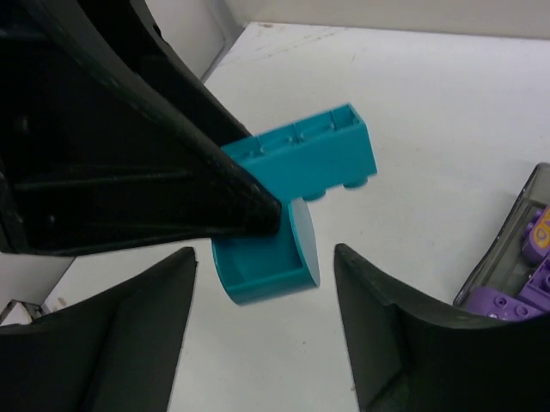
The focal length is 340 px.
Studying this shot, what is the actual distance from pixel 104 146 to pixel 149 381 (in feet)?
0.228

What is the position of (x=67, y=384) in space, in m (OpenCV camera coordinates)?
(-0.038, 0.032, 0.061)

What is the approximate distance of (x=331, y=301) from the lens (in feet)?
1.293

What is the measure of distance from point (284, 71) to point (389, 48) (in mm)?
184

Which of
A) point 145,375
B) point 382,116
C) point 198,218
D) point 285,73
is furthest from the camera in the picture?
point 285,73

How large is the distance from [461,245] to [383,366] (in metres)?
0.329

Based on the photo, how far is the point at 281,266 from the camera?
0.120 meters

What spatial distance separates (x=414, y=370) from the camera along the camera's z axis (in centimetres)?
6.3

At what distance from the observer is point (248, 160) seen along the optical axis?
12.5 centimetres

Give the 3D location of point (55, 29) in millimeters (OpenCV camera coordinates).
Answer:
(-53, -43, 80)

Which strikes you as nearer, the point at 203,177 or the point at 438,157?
the point at 203,177

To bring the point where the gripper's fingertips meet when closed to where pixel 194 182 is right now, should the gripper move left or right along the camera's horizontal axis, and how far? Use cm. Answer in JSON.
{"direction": "left", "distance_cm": 2.1}

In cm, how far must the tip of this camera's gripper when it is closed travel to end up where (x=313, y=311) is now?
27.3

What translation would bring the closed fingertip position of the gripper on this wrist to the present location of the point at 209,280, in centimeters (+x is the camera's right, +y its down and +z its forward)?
(-9.0, 8.2, 33.0)

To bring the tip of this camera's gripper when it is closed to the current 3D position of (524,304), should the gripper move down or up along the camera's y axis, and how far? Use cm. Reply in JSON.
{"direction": "down", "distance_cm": 6.1}

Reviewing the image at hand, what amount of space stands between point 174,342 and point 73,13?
104mm

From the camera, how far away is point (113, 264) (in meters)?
0.577

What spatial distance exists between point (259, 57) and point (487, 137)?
1.448 feet

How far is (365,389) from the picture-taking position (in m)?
0.100

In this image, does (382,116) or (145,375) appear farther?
(382,116)

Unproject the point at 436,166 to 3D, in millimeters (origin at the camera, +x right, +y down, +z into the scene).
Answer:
(195, -51, 411)

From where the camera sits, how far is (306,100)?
0.555 metres

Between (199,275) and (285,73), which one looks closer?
(199,275)

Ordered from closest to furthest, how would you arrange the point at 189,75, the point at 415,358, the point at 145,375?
the point at 415,358 → the point at 145,375 → the point at 189,75

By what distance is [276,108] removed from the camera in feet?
1.892

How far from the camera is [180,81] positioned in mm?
136

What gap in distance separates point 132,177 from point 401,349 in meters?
0.088
